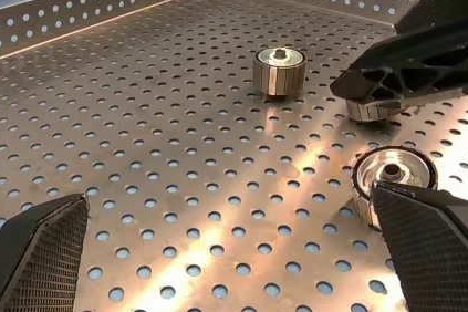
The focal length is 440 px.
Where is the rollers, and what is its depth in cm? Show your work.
Pixel: (280, 71)
Edge pixels: (252, 73), (303, 73)
Apparent size = 303 − 252 = 51 px
Real size ≈ 3.4 cm
Depth = focal length × real size ÷ apparent size = 440 × 3.4 ÷ 51 = 29.3 cm
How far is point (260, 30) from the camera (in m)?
0.402
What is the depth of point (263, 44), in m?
0.377
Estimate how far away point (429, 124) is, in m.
0.273
